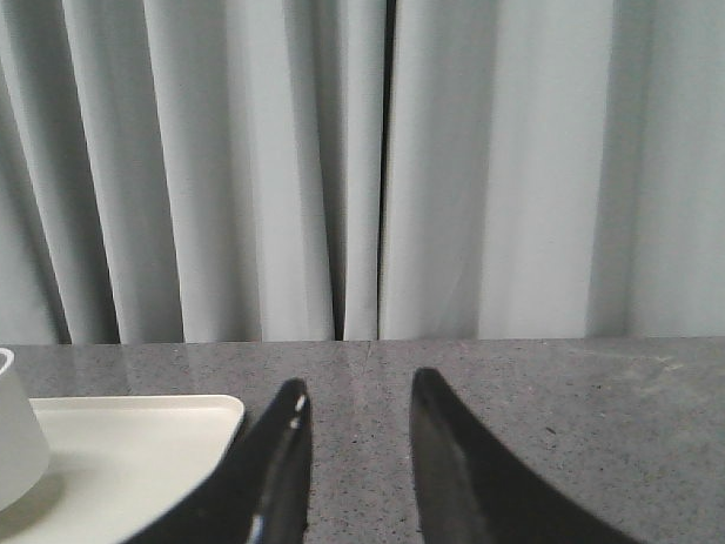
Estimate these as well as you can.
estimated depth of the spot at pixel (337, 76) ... 62.7 cm
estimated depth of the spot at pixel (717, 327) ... 66.4 cm
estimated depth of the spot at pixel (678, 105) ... 60.8 cm
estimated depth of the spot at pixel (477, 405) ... 53.1 cm
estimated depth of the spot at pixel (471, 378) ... 58.1 cm
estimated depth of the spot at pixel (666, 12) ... 58.5 cm
